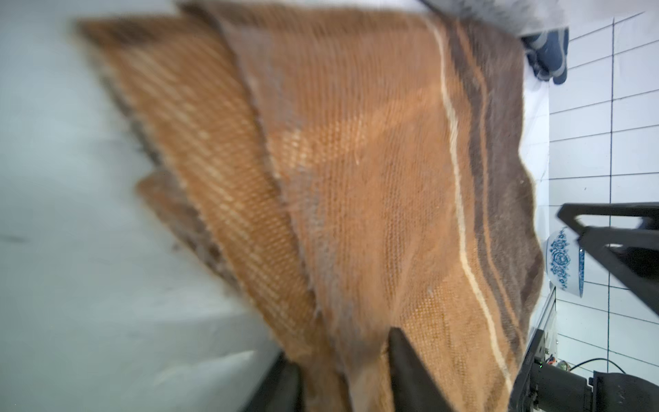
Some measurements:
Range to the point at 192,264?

It's roughly 6.9 centimeters from the lens.

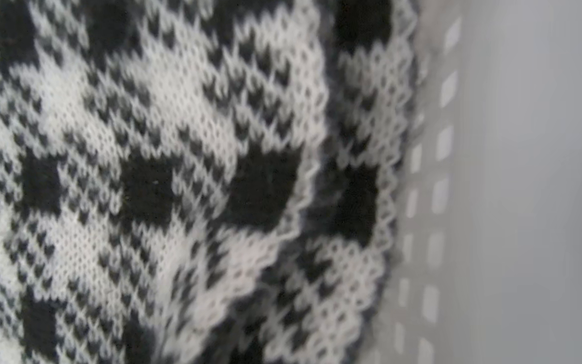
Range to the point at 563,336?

It's roughly 14.5 centimeters from the lens.

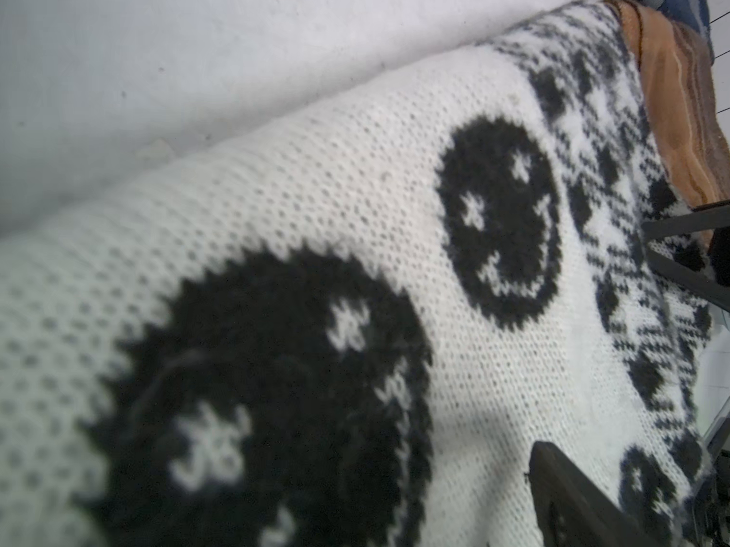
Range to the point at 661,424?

It's roughly 15.8 centimeters from the lens.

